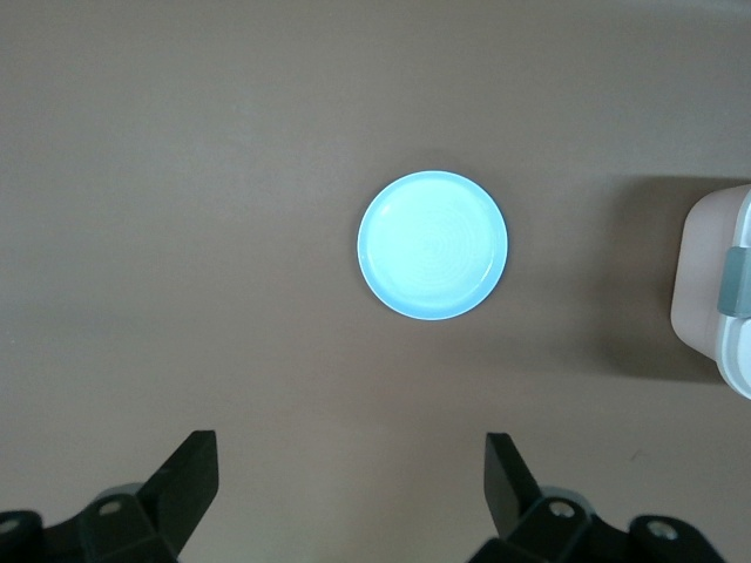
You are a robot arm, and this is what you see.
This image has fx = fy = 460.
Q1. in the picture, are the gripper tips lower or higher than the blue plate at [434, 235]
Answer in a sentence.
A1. In the picture, the gripper tips appear lower than the blue plate at [434, 235].

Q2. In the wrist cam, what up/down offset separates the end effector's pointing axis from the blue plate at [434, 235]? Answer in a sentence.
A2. The up/down offset of the blue plate from the tool axis, in the gripper's frame, is 4 inches up.

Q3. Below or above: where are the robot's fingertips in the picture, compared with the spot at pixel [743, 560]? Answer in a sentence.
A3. In the picture, the robot's fingertips are above the spot at pixel [743, 560].

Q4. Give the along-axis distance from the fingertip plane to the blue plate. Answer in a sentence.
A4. Measured along the approach axis, the fingertips are short of the blue plate by 17 inches.

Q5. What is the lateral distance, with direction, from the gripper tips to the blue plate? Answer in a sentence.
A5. To be in line with the blue plate, the fingertips should slide 3 inches to the right.

